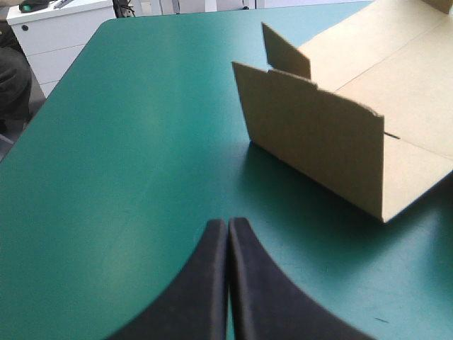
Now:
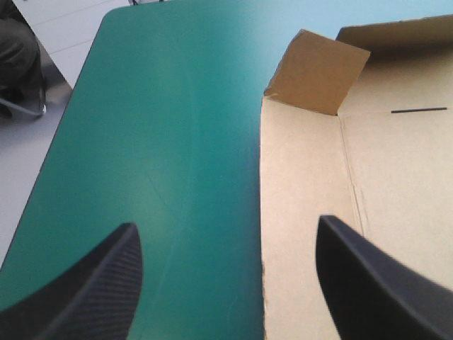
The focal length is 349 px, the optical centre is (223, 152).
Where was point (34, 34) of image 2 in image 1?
[28, 63]
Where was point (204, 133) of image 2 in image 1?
[185, 102]
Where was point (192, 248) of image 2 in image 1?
[166, 182]
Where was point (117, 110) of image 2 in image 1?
[105, 86]
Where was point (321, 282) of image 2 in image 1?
on the gripper
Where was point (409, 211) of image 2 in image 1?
hidden
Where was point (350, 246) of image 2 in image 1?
on the gripper
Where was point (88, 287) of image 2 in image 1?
on the gripper
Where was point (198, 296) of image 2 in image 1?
[168, 217]
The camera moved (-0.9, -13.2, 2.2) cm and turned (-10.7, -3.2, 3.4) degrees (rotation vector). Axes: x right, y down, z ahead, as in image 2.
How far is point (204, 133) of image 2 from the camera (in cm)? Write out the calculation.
In image 1: (185, 102)
Lens distortion: small
With the camera's turn undone = (185, 102) rotated by (10.7, 3.2, -3.4) degrees = (198, 35)
Disparity in y = 35 - 133 = -98 px
Pixels from centre = 35 - 152 = -117 px
Depth = (focal length · move down - pixels from centre · move ahead) / disparity = (349 · (-13.2) - (-117) · 2.2) / (-98) = (-4606.8 - (-257.4)) / (-98) = -4349.4 / (-98) = 44.4 cm
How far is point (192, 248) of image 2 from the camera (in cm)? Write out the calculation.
In image 1: (166, 182)
Lens distortion: small
With the camera's turn undone = (166, 182) rotated by (10.7, 3.2, -3.4) degrees = (186, 119)
Disparity in y = 119 - 248 = -129 px
Pixels from centre = 119 - 152 = -33 px
Depth = (focal length · move down - pixels from centre · move ahead) / disparity = (349 · (-13.2) - (-33) · 2.2) / (-129) = (-4606.8 - (-72.6)) / (-129) = -4534.2 / (-129) = 35.1 cm
